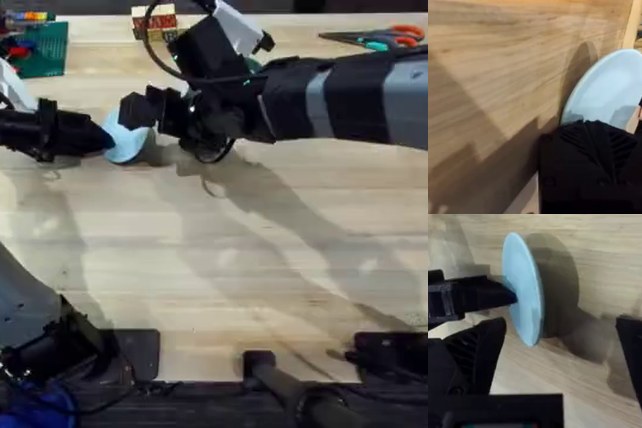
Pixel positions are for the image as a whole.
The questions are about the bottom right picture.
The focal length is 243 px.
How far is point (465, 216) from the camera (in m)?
0.338
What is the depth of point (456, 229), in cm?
35.6
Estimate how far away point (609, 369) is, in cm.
22.7
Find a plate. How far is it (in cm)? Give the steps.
Position in the image: (523, 288)
Edge pixels: (510, 232), (536, 343)
Span in the image = √((536 - 510)² + (343 - 232)²) = 114 px
Actual span ≈ 10.9 cm
Depth = focal length · actual span / span in the image = 243 · 10.9 / 114 = 23.2 cm
